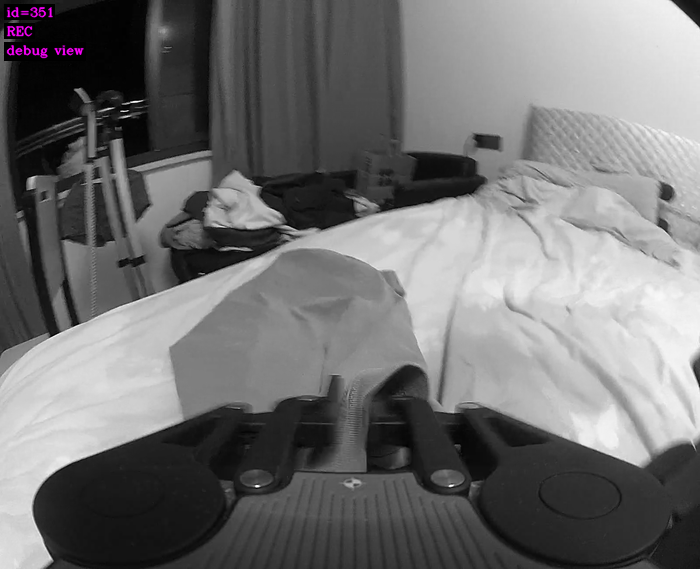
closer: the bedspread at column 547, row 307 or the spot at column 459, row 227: bedspread at column 547, row 307
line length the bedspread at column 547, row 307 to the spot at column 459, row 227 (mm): 391
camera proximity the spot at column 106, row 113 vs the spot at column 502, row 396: spot at column 502, row 396
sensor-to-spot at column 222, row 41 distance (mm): 1105
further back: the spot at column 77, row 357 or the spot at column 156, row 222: spot at column 156, row 222
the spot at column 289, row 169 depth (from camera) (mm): 1704
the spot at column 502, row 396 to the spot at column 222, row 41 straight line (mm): 1755
